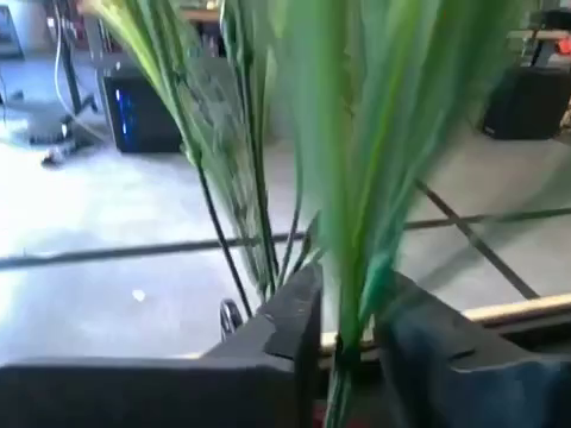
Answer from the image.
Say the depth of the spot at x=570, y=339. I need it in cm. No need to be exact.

Around 32 centimeters

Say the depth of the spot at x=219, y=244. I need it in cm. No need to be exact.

Around 183 centimeters

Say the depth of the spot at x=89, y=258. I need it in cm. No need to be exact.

Around 172 centimeters

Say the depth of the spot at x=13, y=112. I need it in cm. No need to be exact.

Around 286 centimeters

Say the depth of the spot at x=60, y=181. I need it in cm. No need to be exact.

Around 229 centimeters

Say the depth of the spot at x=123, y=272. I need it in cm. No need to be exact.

Around 165 centimeters

